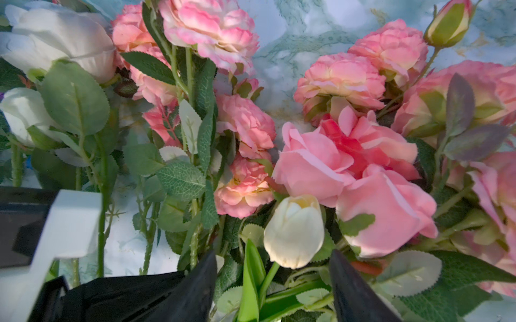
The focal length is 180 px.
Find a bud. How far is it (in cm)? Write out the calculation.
Location: (294, 229)
Edges: (264, 236), (324, 228)
Apparent span = sqrt((324 - 264)^2 + (236 - 228)^2) = 61 px
Real span ≈ 3.8 cm
Distance from the camera = focal length * real span / apparent span = 180 * 3.8 / 61 = 11.2 cm
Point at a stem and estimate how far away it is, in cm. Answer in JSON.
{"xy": [273, 271], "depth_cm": 13.1}
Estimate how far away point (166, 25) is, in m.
0.120
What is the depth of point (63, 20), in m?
0.135
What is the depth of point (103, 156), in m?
0.195
